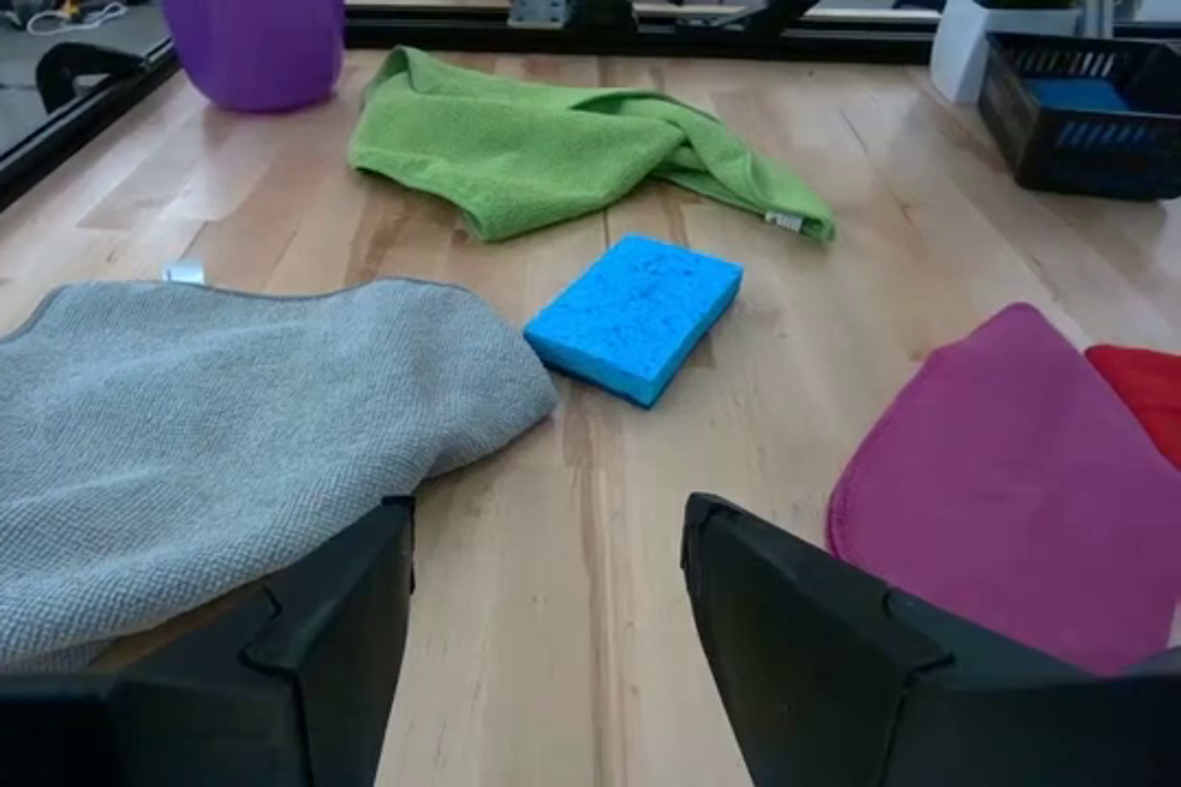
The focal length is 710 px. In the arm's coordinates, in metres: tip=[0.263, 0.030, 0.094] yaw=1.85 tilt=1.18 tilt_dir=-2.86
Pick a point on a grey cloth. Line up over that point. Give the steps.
Grey cloth: at (156, 447)
Going straight down, the gripper lands: below the picture
Error right in the picture ≈ -0.133 m
Error up in the picture ≈ 0.112 m
Picture right, in the arm's axes = (cos(yaw), sin(yaw)) = (cos(1.85), sin(1.85)) = (-0.276, 0.961)
Picture up, in the arm's axes = (-sin(yaw), cos(yaw)) = (-0.961, -0.276)
Move = error right × picture right + error up × picture up = -0.133 × (-0.276, 0.961) + 0.112 × (-0.961, -0.276) = (-0.071, -0.159) m
Target = tip + move = (0.263, 0.030) + (-0.071, -0.159) = (0.192, -0.129) m
Length of the move = √((-0.071)² + (-0.159)²) = 0.174 m
Lined up before the move (within 0.02 m)? 0.174 ≥ 0.02, so no
